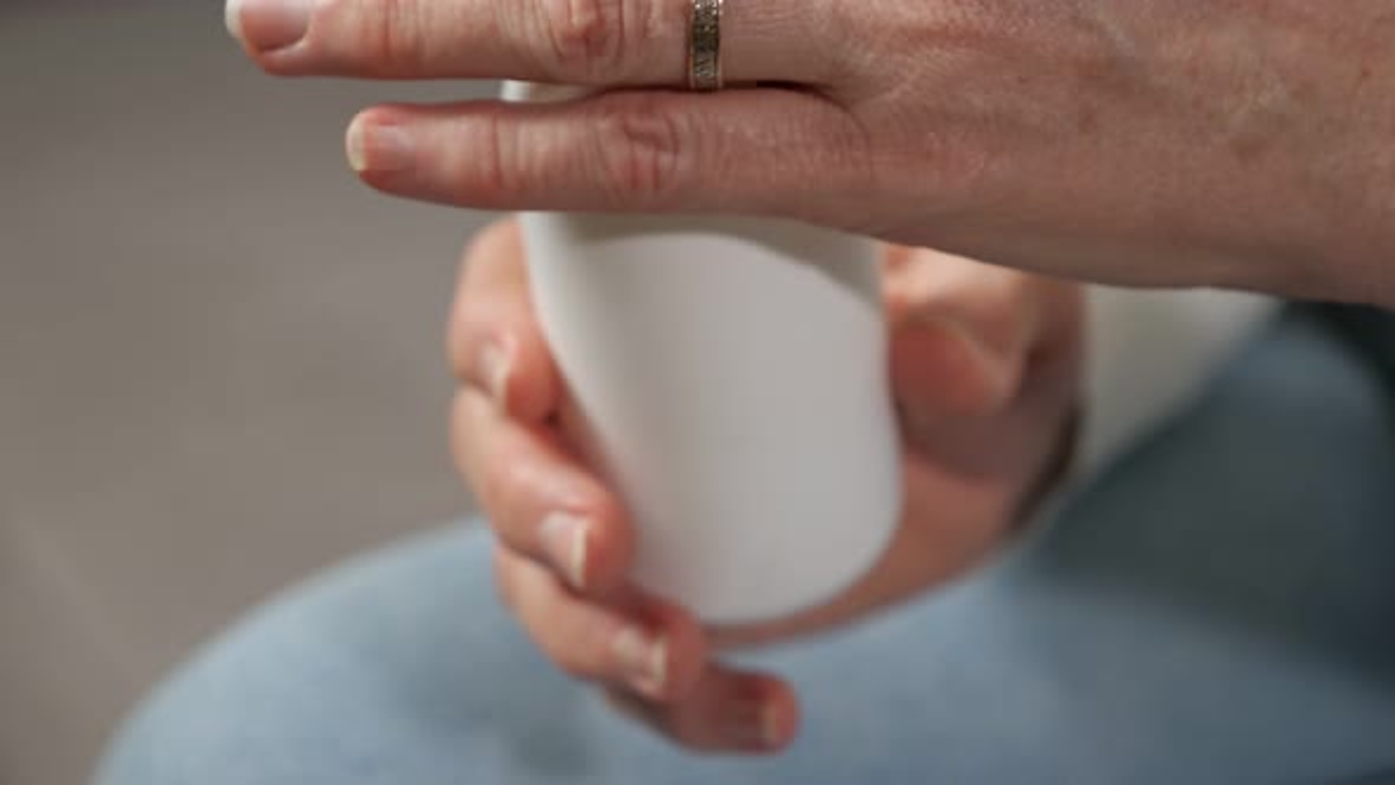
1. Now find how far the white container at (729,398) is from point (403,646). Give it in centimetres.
17.0 centimeters.
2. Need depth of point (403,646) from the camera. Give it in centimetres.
57.2 centimeters.
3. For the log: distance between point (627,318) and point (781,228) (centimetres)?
3.1 centimeters.
